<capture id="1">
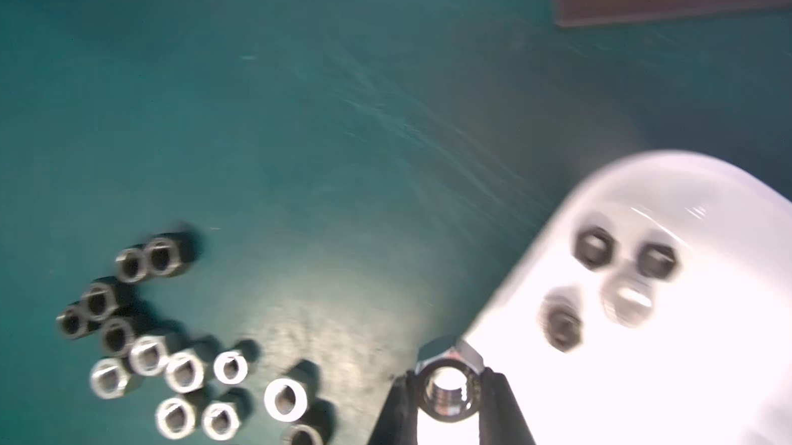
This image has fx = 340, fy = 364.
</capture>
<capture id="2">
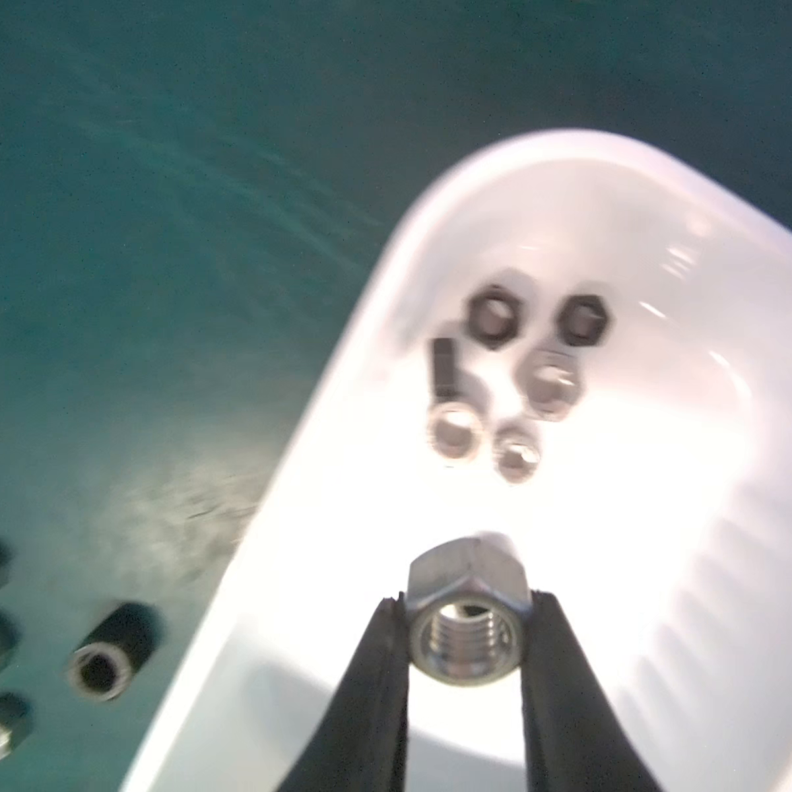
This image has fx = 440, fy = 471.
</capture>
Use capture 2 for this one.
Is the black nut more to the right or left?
right
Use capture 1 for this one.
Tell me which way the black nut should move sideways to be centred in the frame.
left
